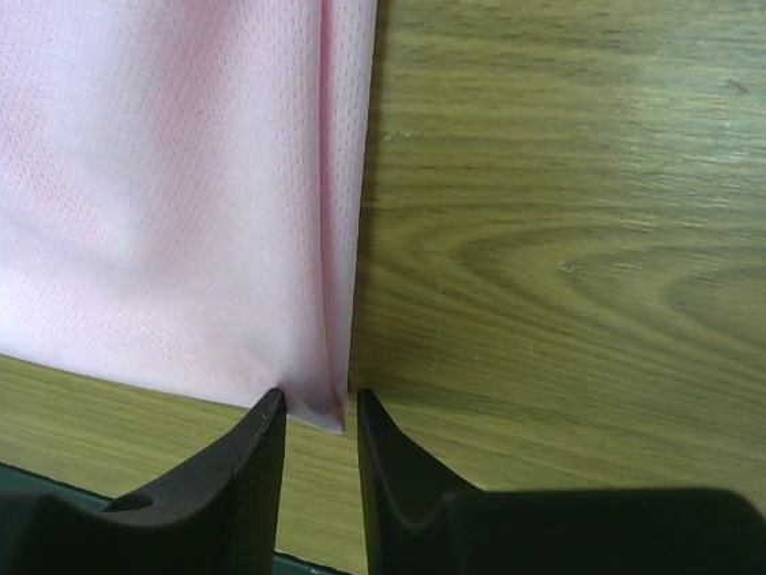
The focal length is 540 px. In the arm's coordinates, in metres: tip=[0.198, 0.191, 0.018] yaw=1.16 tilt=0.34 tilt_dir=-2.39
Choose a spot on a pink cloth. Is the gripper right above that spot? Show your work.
Pink cloth: at (132, 171)
Going straight down, the gripper lands at: (318, 400)
Offset right in the image ≈ -0.041 m
Offset up in the image ≈ 0.063 m
Image right, in the arm's axes = (cos(yaw), sin(yaw)) = (cos(1.16), sin(1.16)) = (0.399, 0.917)
Image up, in the arm's axes = (-sin(yaw), cos(yaw)) = (-0.917, 0.399)
Move = offset right × image right + offset up × image up = -0.041 × (0.399, 0.917) + 0.063 × (-0.917, 0.399) = (-0.074, -0.012) m
Goal = tip + move = (0.198, 0.191) + (-0.074, -0.012) = (0.124, 0.179) m
Length of the move = √((-0.074)² + (-0.012)²) = 0.075 m
Lined up (within 0.02 m)? 0.075 ≥ 0.02, so no
